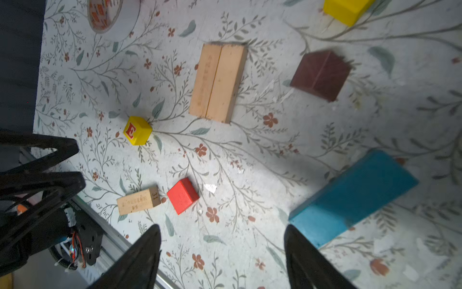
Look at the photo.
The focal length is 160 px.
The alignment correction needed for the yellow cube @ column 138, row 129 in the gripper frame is 111 millimeters left and 2 millimeters up.
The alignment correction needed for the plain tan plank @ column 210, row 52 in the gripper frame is 10 millimeters left and 89 millimeters up.
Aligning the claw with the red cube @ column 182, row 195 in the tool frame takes 47 millimeters left and 55 millimeters down.
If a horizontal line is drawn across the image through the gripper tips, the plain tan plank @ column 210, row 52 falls above it.
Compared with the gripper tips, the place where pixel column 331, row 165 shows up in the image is higher.
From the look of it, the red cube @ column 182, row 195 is 196 millimeters from the camera.
